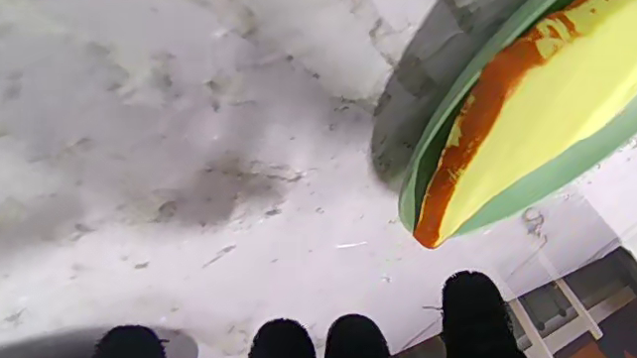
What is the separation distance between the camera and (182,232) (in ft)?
0.602

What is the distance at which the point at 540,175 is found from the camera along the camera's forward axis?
10.71 inches

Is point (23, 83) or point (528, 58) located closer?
point (23, 83)

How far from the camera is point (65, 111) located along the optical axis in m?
0.125

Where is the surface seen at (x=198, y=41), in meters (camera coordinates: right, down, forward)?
(-0.026, -0.030, 0.127)

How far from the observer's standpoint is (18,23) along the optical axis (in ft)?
0.341

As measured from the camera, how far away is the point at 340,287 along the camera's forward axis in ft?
0.989

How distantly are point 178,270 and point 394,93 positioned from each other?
100 mm

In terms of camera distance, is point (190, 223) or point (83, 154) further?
point (190, 223)

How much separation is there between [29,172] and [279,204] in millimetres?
87

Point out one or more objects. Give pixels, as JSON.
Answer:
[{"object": "yellow bread slice", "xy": [573, 84]}]

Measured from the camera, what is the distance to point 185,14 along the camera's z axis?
12.0 cm

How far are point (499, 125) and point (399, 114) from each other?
0.115ft

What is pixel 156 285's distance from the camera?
200 mm

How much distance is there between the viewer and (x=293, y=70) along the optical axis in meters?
0.151

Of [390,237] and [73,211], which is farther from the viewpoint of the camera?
[390,237]

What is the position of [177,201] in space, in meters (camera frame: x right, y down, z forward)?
(-0.042, 0.007, 0.170)

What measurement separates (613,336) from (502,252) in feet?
1.947
